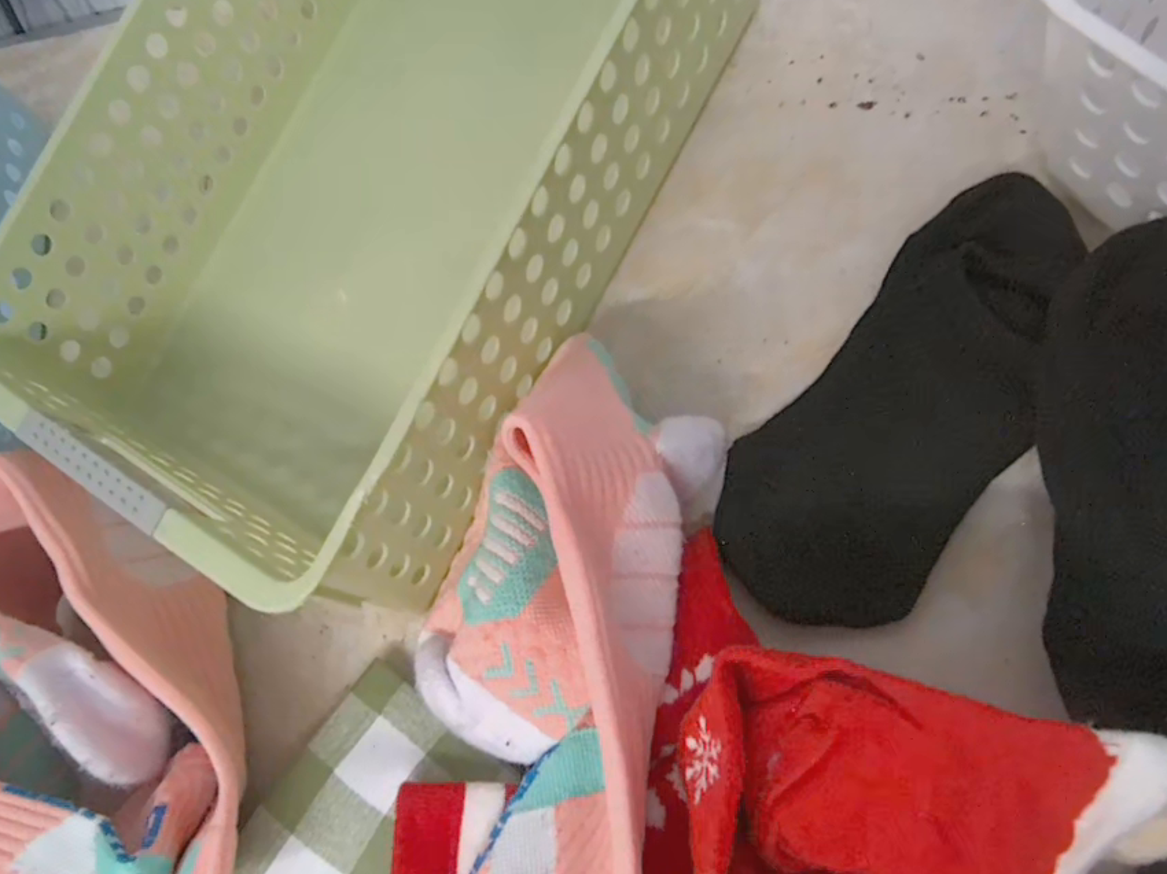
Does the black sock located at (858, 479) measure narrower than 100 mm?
yes
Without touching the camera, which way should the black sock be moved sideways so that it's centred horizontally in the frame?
left
